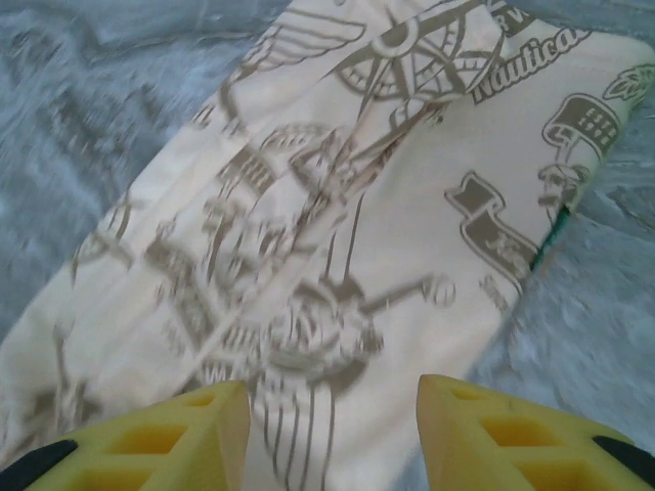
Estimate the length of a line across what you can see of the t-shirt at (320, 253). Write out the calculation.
True size ≈ 22.3 cm
Endpoints: (163, 148), (477, 359)
Size in the image = sqrt((477 - 163)^2 + (359 - 148)^2) = 378 px
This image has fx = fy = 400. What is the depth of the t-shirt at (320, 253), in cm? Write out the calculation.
Depth = focal length * true size / size in the image = 400 * 22.3 / 378 = 23.6 cm
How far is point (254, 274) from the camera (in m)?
0.226
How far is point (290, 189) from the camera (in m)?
0.231
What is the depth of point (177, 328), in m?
0.230
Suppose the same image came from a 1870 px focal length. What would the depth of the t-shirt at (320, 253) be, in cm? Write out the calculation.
Depth = focal length * true size / size in the image = 1870 * 22.3 / 378 = 110.3 cm
